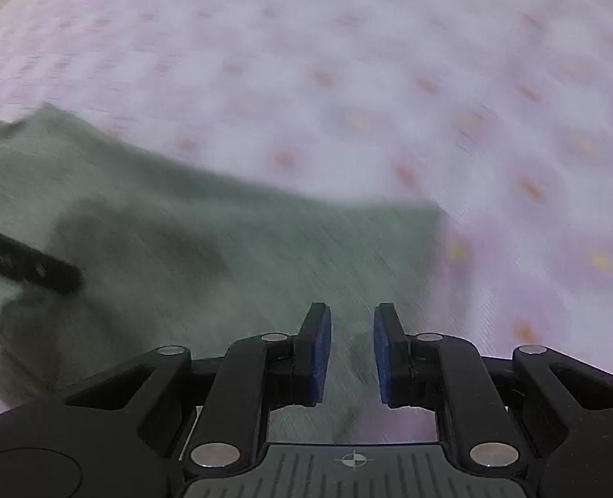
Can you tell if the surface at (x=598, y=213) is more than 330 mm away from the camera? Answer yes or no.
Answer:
No.
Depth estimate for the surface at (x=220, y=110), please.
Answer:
Roughly 330 mm.
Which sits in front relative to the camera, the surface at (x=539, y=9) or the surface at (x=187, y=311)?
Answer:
The surface at (x=187, y=311).
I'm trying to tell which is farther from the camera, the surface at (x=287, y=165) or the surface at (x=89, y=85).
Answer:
The surface at (x=89, y=85).
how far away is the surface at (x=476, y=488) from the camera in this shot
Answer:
Roughly 52 mm.
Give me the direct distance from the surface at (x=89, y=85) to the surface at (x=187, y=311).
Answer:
Roughly 298 mm.
